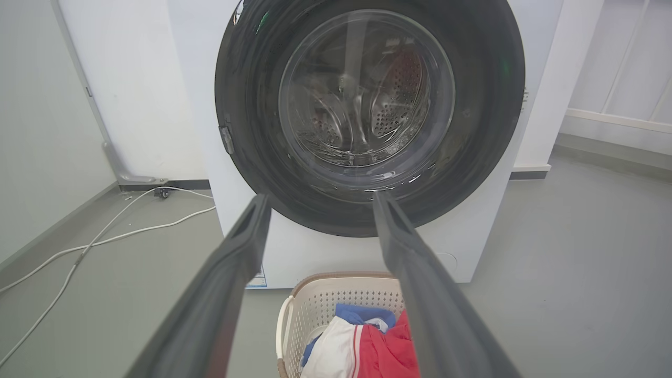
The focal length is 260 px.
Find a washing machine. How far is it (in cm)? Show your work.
Pixel: (358, 96)
Endpoints: (202, 144), (519, 144)
Apparent size = 519 - 202 = 317 px
Actual size ≈ 59.5 cm
Distance = focal length * actual size / apparent size = 260 * 59.5 / 317 = 48.8 cm
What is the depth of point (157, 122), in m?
1.040
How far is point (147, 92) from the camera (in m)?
0.981
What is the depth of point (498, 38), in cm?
35.9
